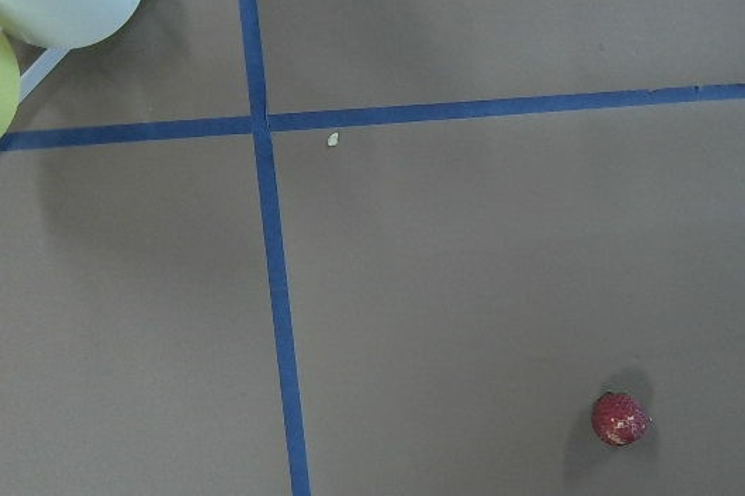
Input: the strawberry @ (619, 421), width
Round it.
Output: Somewhere near 3 centimetres.
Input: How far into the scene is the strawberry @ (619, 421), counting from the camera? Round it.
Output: Approximately 37 centimetres.
